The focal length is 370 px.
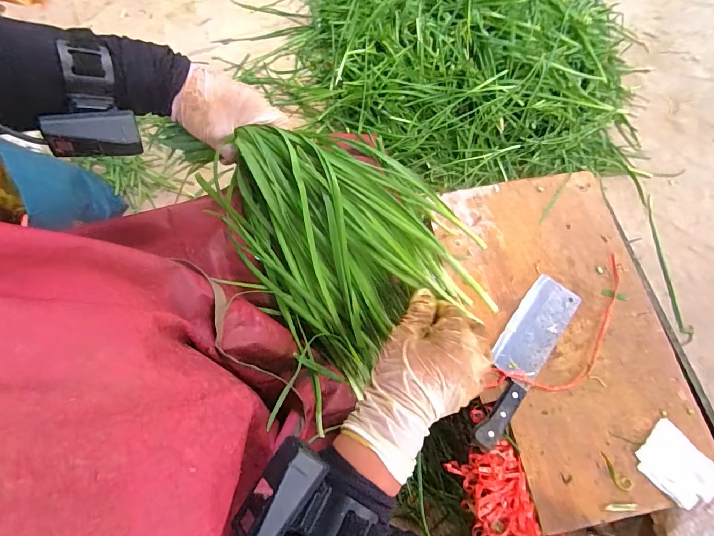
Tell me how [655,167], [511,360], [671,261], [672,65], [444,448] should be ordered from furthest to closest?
[672,65] > [655,167] > [671,261] > [444,448] > [511,360]

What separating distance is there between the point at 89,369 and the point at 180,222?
0.771 ft

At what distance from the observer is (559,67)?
92.6 centimetres

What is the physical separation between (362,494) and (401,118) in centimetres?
85.7

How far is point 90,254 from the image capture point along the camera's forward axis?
230mm

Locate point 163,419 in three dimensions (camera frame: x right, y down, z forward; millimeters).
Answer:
(-112, 88, 212)

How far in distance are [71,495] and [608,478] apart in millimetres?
610

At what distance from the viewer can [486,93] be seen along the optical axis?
915 mm

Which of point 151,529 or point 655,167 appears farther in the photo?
point 655,167

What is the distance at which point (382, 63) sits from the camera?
0.904 m

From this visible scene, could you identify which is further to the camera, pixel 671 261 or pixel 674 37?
pixel 674 37

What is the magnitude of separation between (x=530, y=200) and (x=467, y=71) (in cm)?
45.9

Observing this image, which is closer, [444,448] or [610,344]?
[610,344]

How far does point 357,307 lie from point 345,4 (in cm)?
105.1

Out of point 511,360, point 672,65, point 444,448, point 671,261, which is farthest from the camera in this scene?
point 672,65

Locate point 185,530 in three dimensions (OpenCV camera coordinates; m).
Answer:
(-0.093, 0.142, 0.196)

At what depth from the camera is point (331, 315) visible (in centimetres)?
36.4

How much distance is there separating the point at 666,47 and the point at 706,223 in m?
0.551

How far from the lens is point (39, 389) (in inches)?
6.23

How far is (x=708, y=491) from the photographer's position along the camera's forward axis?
19.35 inches

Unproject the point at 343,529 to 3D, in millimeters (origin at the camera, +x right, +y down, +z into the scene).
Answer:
(-9, 173, 243)

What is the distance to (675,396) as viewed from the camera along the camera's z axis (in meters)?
0.547

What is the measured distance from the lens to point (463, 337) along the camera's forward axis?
309mm
